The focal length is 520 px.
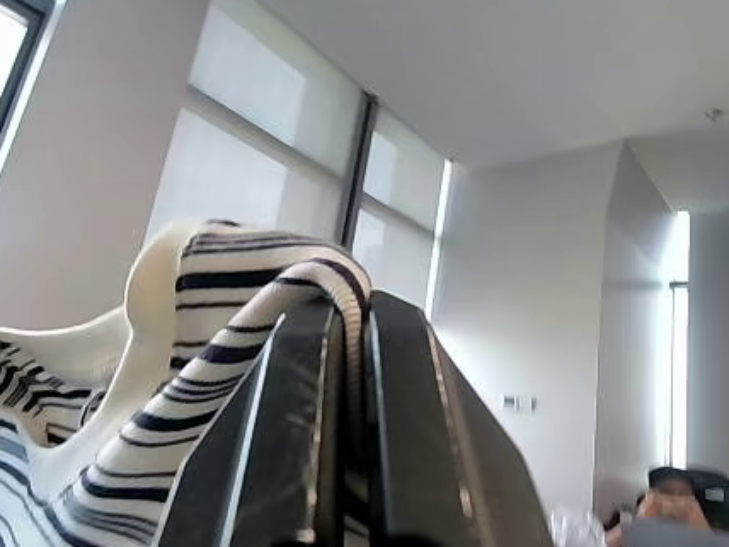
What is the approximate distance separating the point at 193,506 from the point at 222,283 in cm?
6.0

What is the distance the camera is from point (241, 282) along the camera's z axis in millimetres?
110

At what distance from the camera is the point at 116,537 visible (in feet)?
0.341

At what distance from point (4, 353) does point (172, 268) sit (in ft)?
0.453

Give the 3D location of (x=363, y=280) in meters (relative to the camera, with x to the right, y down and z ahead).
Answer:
(0.000, 0.001, 0.094)

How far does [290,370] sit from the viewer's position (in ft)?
0.222

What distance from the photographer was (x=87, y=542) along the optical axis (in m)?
0.109

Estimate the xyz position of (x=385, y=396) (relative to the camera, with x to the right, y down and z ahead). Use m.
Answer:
(0.003, 0.015, 0.063)

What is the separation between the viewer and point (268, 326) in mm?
91

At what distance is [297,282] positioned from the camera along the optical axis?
0.092 meters

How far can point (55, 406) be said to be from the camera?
19.4 cm

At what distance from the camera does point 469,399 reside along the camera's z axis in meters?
0.066

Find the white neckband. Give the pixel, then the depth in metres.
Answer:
[26,341], 0.198 metres
